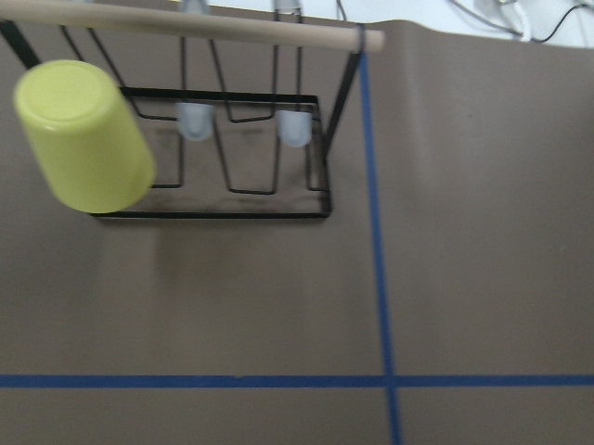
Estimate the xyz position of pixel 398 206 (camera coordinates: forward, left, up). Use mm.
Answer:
(413, -97, 17)

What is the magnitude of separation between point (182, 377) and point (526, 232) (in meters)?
0.343

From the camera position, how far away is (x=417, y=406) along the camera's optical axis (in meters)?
0.370

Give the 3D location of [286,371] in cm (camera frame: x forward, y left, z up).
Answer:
(38.3, 0.9, -13.1)

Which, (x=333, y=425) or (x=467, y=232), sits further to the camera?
(x=467, y=232)

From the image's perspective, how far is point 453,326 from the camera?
38.4 centimetres

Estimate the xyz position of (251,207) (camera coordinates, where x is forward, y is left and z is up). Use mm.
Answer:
(421, 44, 17)

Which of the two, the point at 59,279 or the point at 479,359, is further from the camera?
the point at 59,279

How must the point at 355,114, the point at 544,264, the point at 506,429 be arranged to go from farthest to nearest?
the point at 355,114, the point at 544,264, the point at 506,429

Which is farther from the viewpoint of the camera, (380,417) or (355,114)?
(355,114)

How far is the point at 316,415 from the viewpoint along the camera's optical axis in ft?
1.223

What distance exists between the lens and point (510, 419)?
36.4 cm

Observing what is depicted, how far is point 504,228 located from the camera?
40.3cm

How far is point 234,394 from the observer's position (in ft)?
1.249

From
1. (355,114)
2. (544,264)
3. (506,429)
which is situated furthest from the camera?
(355,114)

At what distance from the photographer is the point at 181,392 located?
15.10 inches

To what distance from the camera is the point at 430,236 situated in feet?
1.328

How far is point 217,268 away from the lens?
1.339 ft

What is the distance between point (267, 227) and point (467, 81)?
0.255 m

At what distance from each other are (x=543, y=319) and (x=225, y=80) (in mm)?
386

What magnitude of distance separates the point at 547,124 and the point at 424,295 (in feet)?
0.702

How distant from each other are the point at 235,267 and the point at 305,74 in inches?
8.47

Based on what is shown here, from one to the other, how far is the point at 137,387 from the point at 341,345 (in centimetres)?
18.6
